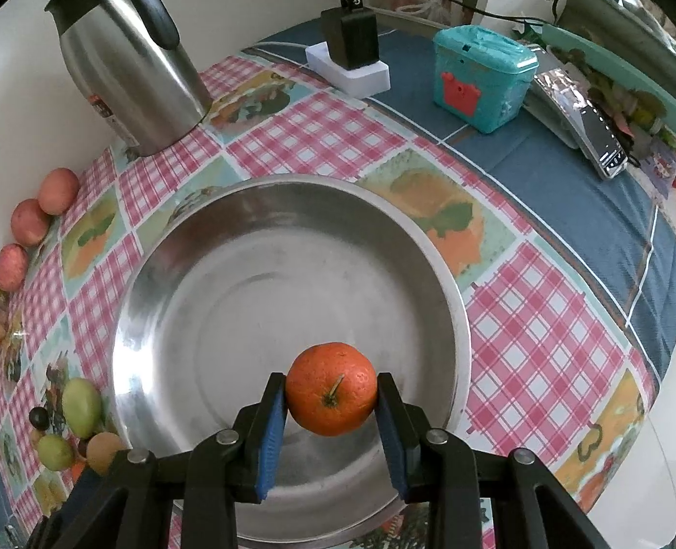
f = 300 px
Is the teal box near x=481, y=84 more distant from the camera than 30 cm?
No.
distance camera the white power strip near x=354, y=75
[centimetres]
25.2 cm.
What depth would a depth sensor at the camera report for pixel x=118, y=401? [centimetres]
15.2 cm.
Need depth of the orange near x=331, y=395 from the camera. [centimetres]
9.9 cm.
Which has the larger depth value, the bowl near x=193, y=282 or pixel x=452, y=389?
The bowl near x=193, y=282.
Quick check: how far is the orange near x=331, y=395 from the white power strip near x=354, y=75? [centimetres]
29.0 cm.
Pixel x=492, y=218 is it farther from camera than pixel x=168, y=142?
No.
What's the as-the-crow-flies distance from the bowl near x=193, y=282 to the teal box near x=481, y=84? [centimetres]
28.6 cm.
